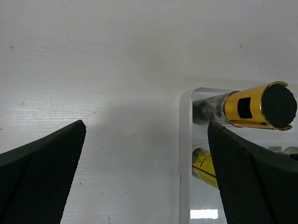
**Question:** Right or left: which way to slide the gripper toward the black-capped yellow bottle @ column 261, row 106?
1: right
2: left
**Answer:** 1

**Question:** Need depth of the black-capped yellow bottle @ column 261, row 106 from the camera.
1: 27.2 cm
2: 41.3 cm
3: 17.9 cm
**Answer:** 3

